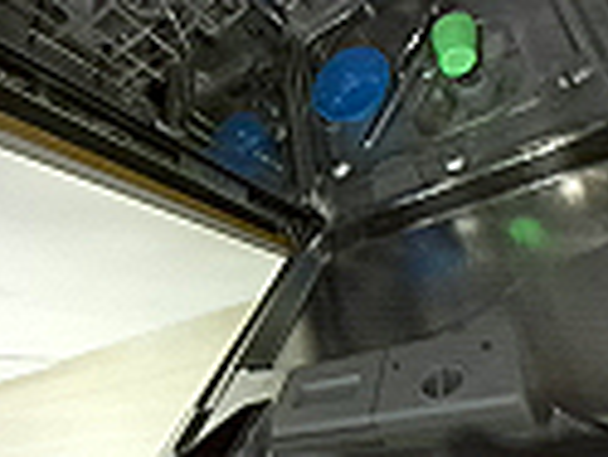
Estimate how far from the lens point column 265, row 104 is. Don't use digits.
Seventy-seven centimetres
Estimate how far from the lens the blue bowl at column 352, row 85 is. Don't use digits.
Seventy-two centimetres
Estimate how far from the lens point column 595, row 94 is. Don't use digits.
Fifty-three centimetres
